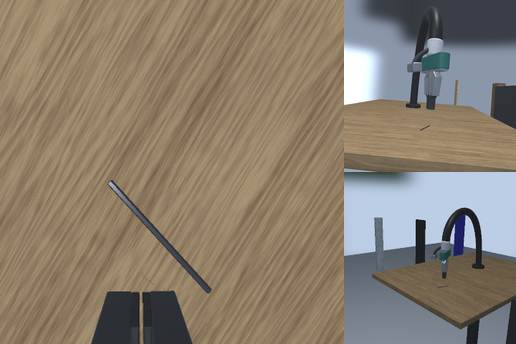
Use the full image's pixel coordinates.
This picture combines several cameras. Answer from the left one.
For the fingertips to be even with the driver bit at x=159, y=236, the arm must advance 56 millimeters.
